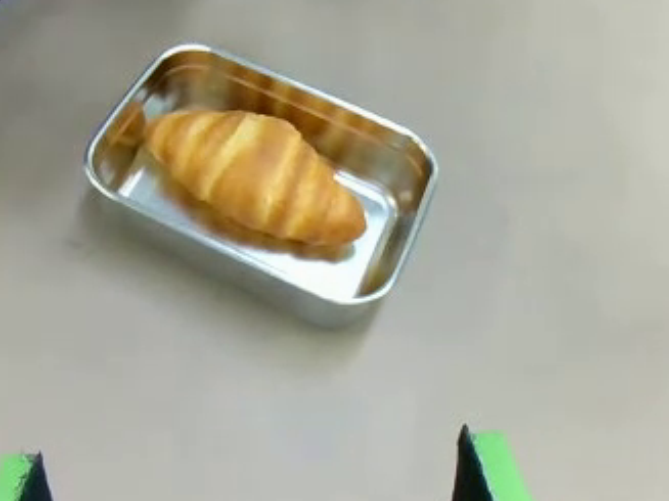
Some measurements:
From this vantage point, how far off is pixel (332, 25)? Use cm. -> 55.5cm
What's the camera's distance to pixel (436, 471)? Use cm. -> 40.1cm
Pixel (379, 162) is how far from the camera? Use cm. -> 46.0cm
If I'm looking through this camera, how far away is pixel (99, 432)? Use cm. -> 37.1cm
